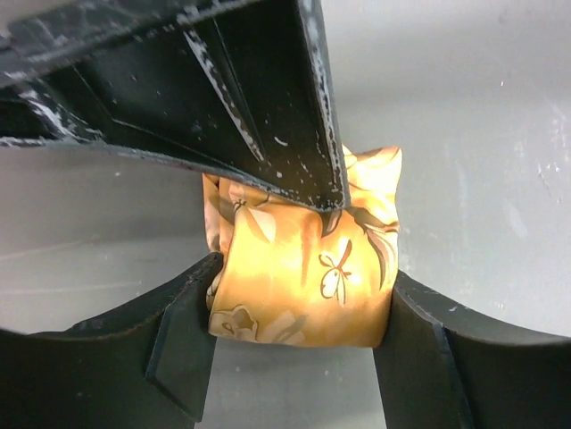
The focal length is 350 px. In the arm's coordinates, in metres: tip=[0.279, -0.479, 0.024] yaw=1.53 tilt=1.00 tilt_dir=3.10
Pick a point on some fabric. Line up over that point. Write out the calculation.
Fabric: at (306, 277)
Where the gripper would land: (292, 259)
Error right in the image ≈ 0.005 m
Error up in the image ≈ -0.006 m
Image right, in the arm's axes = (cos(yaw), sin(yaw)) = (cos(1.53), sin(1.53)) = (0.041, 0.999)
Image up, in the arm's axes = (-sin(yaw), cos(yaw)) = (-0.999, 0.041)
Move = error right × image right + error up × image up = 0.005 × (0.041, 0.999) + (-0.006) × (-0.999, 0.041) = (0.006, 0.005) m
New position = tip + move = (0.279, -0.479) + (0.006, 0.005) = (0.285, -0.474) m
Length of the move = √(0.006² + 0.005²) = 0.008 m
Already lined up (within 0.02 m)? 0.008 < 0.02, so yes
